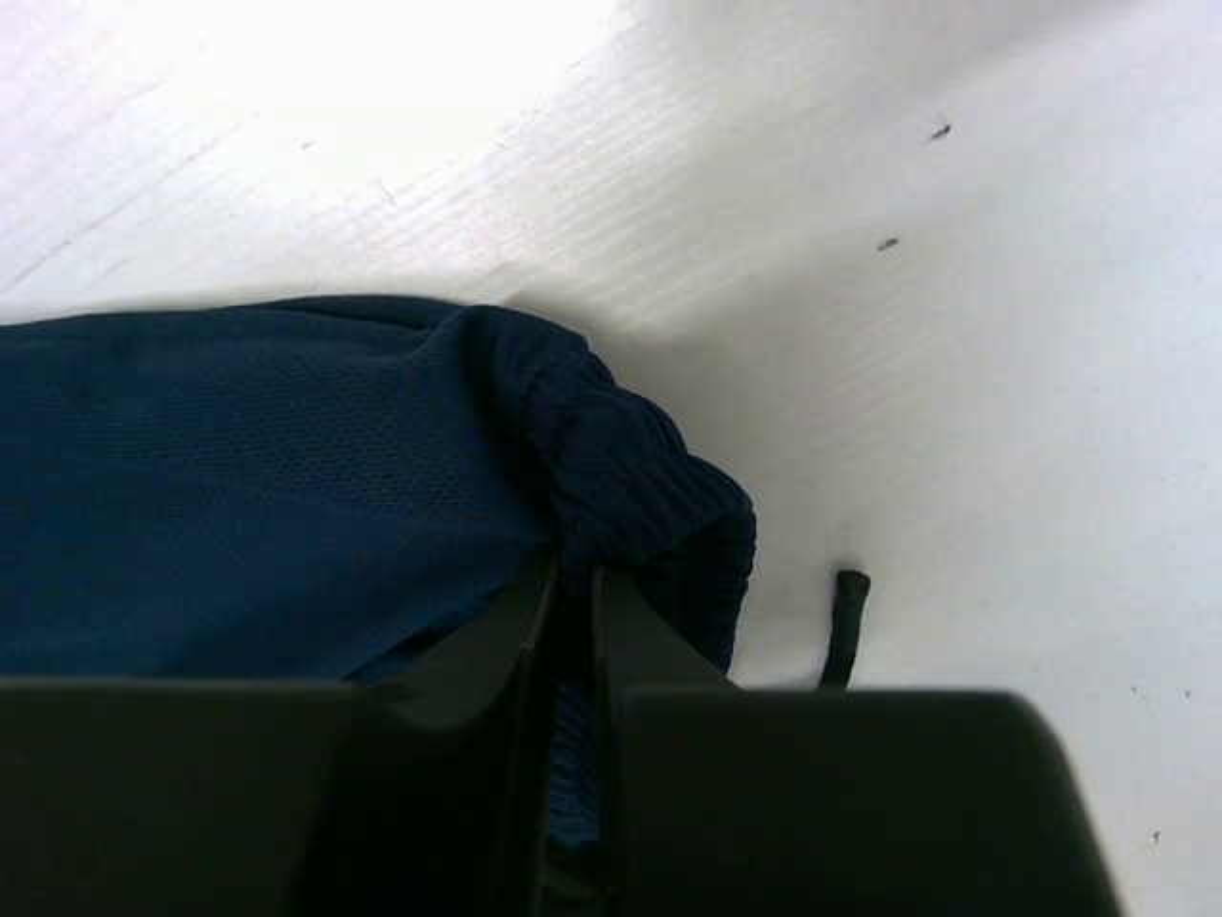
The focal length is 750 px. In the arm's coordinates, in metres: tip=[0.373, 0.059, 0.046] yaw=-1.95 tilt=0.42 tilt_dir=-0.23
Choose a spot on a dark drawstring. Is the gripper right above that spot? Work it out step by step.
Dark drawstring: at (850, 581)
Going straight down, the gripper lands at: (579, 553)
Error right in the image ~ 0.064 m
Error up in the image ~ -0.028 m
Image right, in the arm's axes = (cos(yaw), sin(yaw)) = (cos(-1.95), sin(-1.95)) = (-0.370, -0.929)
Image up, in the arm's axes = (-sin(yaw), cos(yaw)) = (0.929, -0.370)
Move = error right * image right + error up * image up = 0.064 * (-0.370, -0.929) + (-0.028) * (0.929, -0.370) = (-0.050, -0.049) m
Goal = tip + move = (0.373, 0.059) + (-0.050, -0.049) = (0.323, 0.010) m
Length of the move = sqrt((-0.050)**2 + (-0.049)**2) = 0.070 m
Lined up (within 0.02 m)? 0.070 >= 0.02, so no
